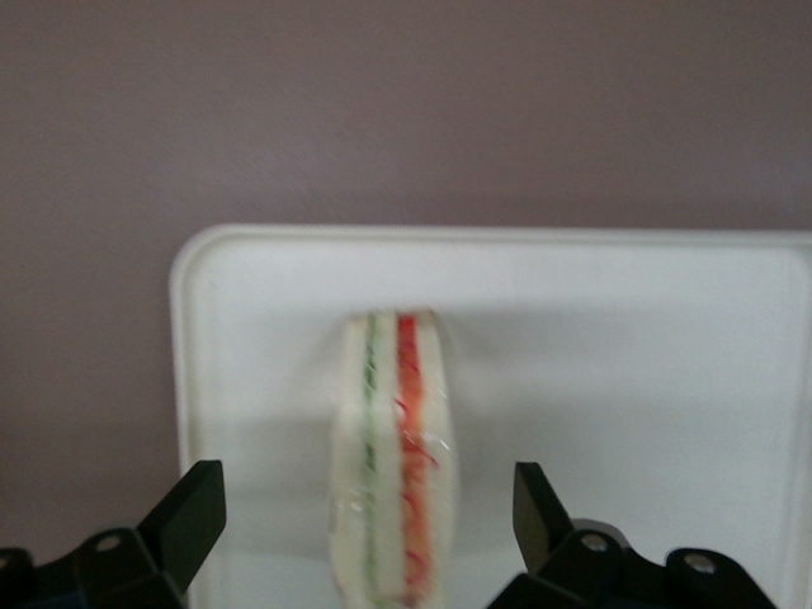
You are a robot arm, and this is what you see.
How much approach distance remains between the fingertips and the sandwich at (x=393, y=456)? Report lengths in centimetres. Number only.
3.8
